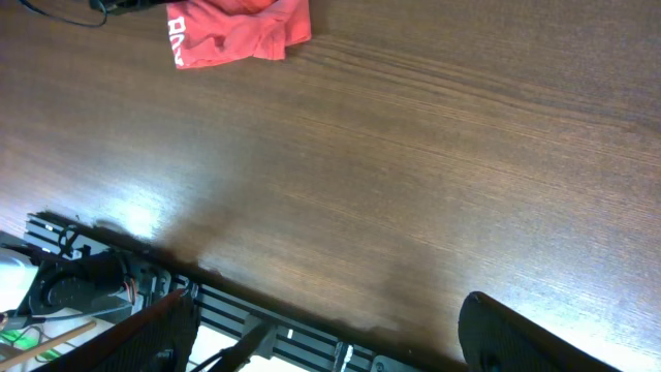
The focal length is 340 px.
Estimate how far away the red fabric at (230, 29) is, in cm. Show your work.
Actual size ≈ 19.0 cm
Edge pixels: (169, 36), (309, 22)
Size in the image = sqrt((309 - 169)^2 + (36 - 22)^2) = 141 px
Depth = focal length * actual size / size in the image = 340 * 19.0 / 141 = 45.8 cm
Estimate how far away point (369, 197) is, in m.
0.424
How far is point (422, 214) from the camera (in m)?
0.407
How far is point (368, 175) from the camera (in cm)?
42.3
